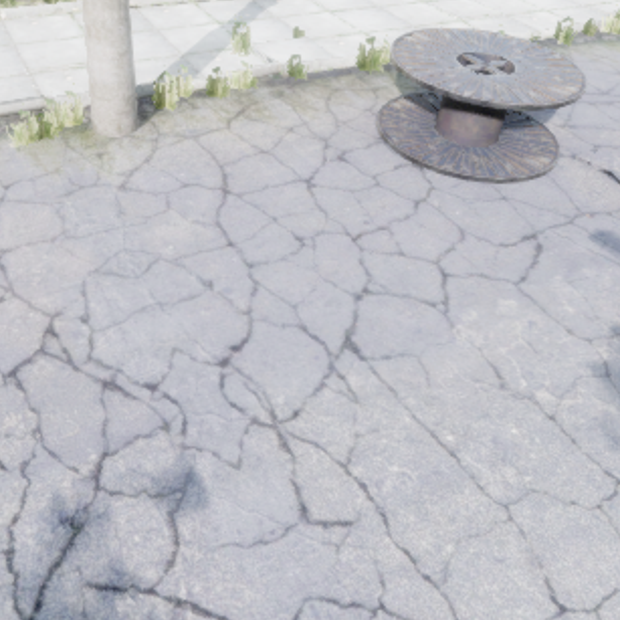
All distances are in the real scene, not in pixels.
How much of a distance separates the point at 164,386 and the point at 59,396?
0.67m

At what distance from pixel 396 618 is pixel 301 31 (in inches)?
314

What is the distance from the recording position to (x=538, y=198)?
6.61m

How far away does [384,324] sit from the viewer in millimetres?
5036

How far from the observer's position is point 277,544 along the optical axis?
12.1ft

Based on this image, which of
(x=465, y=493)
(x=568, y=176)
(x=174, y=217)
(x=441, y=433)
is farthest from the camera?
(x=568, y=176)

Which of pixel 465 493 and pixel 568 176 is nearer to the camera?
pixel 465 493

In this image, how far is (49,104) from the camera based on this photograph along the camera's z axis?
627 centimetres

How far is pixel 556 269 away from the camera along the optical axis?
5.78 m

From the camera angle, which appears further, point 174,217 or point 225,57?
point 225,57

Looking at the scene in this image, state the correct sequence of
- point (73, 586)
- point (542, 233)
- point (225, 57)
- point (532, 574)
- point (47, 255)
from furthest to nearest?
point (225, 57) → point (542, 233) → point (47, 255) → point (532, 574) → point (73, 586)

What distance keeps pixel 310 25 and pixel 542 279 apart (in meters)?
6.14

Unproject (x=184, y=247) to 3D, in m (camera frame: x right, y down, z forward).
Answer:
(-1.07, -0.55, 5.43)

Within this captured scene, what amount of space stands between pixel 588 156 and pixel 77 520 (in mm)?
6435

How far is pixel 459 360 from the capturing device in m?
4.85

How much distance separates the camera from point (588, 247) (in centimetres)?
608

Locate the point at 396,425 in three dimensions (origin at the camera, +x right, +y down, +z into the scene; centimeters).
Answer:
(55, 72, 437)

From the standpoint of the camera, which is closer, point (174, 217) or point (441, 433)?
point (441, 433)

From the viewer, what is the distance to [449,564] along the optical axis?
3.75 meters

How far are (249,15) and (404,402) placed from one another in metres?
7.64

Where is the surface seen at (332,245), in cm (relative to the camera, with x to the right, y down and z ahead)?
(19, -59, 567)

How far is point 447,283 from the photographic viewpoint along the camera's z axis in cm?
547

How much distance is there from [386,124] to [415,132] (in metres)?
0.34
